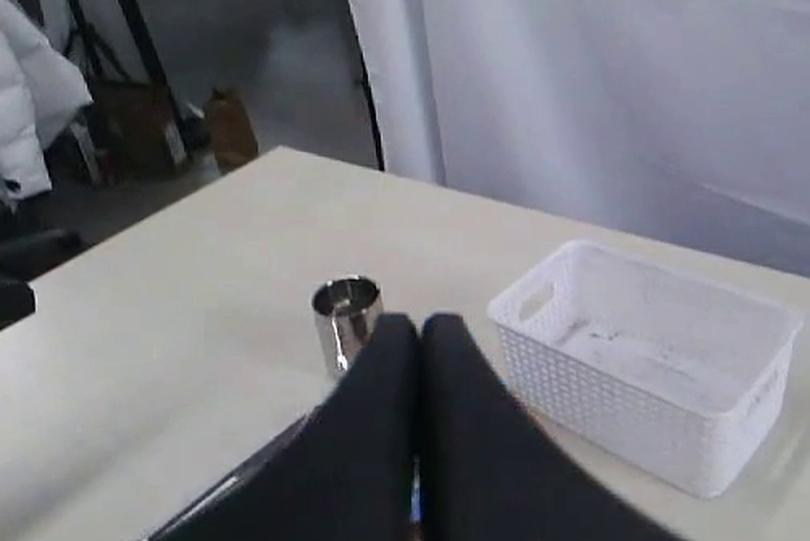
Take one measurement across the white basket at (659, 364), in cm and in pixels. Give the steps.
Actual size ≈ 16.6 cm
Edge pixels: (594, 441), (677, 275)
Size in pixels = √((677 - 594)² + (441 - 275)²) = 186 px
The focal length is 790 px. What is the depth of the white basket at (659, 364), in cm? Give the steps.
Distance = focal length · actual size / size in pixels = 790 · 16.6 / 186 = 70.5 cm
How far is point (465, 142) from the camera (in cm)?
141.6
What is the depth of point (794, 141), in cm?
106.1
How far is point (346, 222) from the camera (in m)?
1.06
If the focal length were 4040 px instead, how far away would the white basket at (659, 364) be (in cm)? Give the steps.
Distance = focal length · actual size / size in pixels = 4040 · 16.6 / 186 = 360.6 cm
